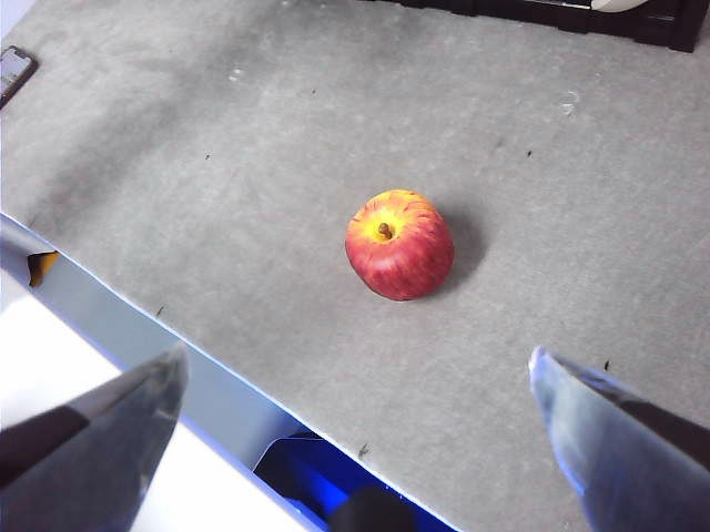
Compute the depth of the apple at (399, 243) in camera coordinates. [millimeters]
Somewhere near 315 millimeters.
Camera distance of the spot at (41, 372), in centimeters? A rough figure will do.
It's about 45 centimeters away.
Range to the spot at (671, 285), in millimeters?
It's roughly 315 millimeters from the lens.
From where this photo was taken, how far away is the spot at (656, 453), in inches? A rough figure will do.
Looks like 3 inches.
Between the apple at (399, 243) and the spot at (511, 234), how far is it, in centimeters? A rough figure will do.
10 centimeters
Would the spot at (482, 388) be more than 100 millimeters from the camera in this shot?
Yes.
